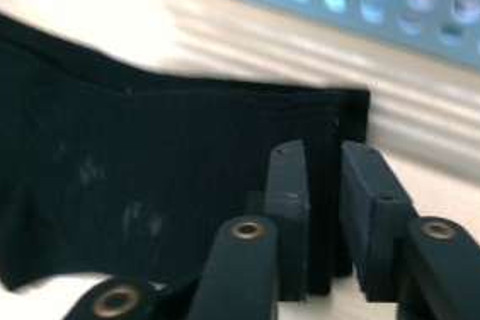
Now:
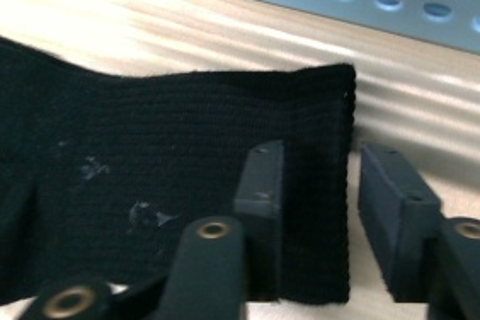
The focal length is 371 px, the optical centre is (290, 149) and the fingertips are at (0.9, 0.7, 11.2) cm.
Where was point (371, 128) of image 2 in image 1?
[388, 128]
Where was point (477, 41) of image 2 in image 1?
out of view
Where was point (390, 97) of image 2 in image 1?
[405, 104]
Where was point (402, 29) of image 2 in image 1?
[418, 49]
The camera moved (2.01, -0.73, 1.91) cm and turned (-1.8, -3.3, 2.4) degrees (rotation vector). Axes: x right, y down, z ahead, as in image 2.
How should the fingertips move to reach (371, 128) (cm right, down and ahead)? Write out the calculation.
In image 1: (388, 128)
Lens distortion: small
Corrected for the turn = (388, 128) rotated by (1.8, 3.3, -2.4) degrees = (410, 111)
Shift in x = 410 − 371 = 39 px
Pixels from centre = 410 − 290 = 120 px
Depth = (focal length × move right − pixels from centre × move ahead) ÷ shift = (371 × 2.01 − 120 × 1.91) ÷ 39 = (745.71 − 229.2) ÷ 39 = 516.51 ÷ 39 = 13.2 cm
Right of the camera = (x − centre x) × depth ÷ focal length = (371 − 290) × 13.2 ÷ 371 = 2.9 cm
Down from the camera = (y − centre y) × depth ÷ focal length = (128 − 149) × 13.2 ÷ 371 = -0.7 cm
Offset = (right, down, depth) − fingertips = (2.9, -0.7, 13.2) − (0.9, 0.7, 11.2) = (2.0, -1.4, 2.0) cm
Between the fingers? no
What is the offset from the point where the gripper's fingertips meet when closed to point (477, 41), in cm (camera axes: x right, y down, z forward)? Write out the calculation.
In image 1: out of view, so can't triangulate
Depth ≈ 11.8 cm
Right of the camera = (x − centre x) × depth ÷ focal length = (477 − 290) × 11.8 ÷ 371 = 5.9 cm
Down from the camera = (y − centre y) × depth ÷ focal length = (41 − 149) × 11.8 ÷ 371 = -3.4 cm
Offset = (right, down, depth) − fingertips = (5.9, -3.4, 11.8) − (0.9, 0.7, 11.2) = (5.0, -4.1, 0.6) cm
Between the fingers? no
